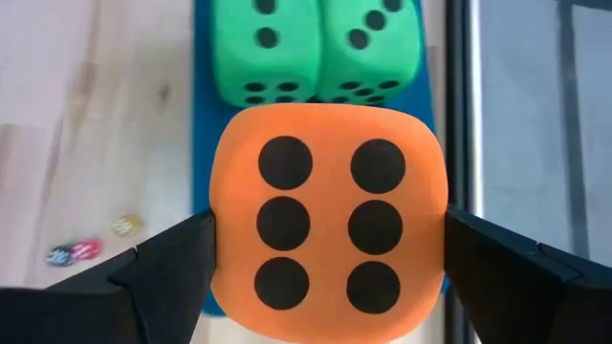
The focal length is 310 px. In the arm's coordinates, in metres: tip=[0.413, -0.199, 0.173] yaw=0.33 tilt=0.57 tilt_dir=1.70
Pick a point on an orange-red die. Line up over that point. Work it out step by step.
Orange-red die: pixel (328, 182)
Spot straight below the gripper: (334, 222)
Offset right in the image ≈ -0.004 m
Offset up in the image ≈ 0.012 m
Image right, in the arm's axes = (cos(yaw), sin(yaw)) = (cos(0.33), sin(0.33)) = (0.946, 0.324)
Image up, in the arm's axes = (-sin(yaw), cos(yaw)) = (-0.324, 0.946)
Move = offset right * image right + offset up * image up = -0.004 * (0.946, 0.324) + 0.012 * (-0.324, 0.946) = (-0.008, 0.010) m
Target = tip + move = (0.413, -0.199) + (-0.008, 0.010) = (0.405, -0.189) m
Distance to move = sqrt((-0.008)^2 + 0.010^2) = 0.013 m
Already lined up (within 0.02 m)? 0.013 < 0.02, so yes
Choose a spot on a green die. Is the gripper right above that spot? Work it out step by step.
Green die: pixel (266, 30)
Spot straight below the gripper: (334, 222)
Offset right in the image ≈ -0.027 m
Offset up in the image ≈ 0.138 m
Image right, in the arm's axes = (cos(yaw), sin(yaw)) = (cos(0.33), sin(0.33)) = (0.946, 0.324)
Image up, in the arm's axes = (-sin(yaw), cos(yaw)) = (-0.324, 0.946)
Move = offset right * image right + offset up * image up = -0.027 * (0.946, 0.324) + 0.138 * (-0.324, 0.946) = (-0.070, 0.122) m
Target = tip + move = (0.413, -0.199) + (-0.070, 0.122) = (0.343, -0.077) m
Distance to move = sqrt((-0.070)^2 + 0.122^2) = 0.141 m
Lined up (within 0.02 m)? 0.141 >= 0.02, so no
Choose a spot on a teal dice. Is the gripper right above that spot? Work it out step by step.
Teal dice: pixel (330, 49)
Spot straight below the gripper: (334, 222)
Offset right in the image ≈ 0.021 m
Offset up in the image ≈ 0.130 m
Image right, in the arm's axes = (cos(yaw), sin(yaw)) = (cos(0.33), sin(0.33)) = (0.946, 0.324)
Image up, in the arm's axes = (-sin(yaw), cos(yaw)) = (-0.324, 0.946)
Move = offset right * image right + offset up * image up = 0.021 * (0.946, 0.324) + 0.130 * (-0.324, 0.946) = (-0.022, 0.130) m
Target = tip + move = (0.413, -0.199) + (-0.022, 0.130) = (0.391, -0.069) m
Distance to move = sqrt((-0.022)^2 + 0.130^2) = 0.132 m
Lined up (within 0.02 m)? 0.132 >= 0.02, so no
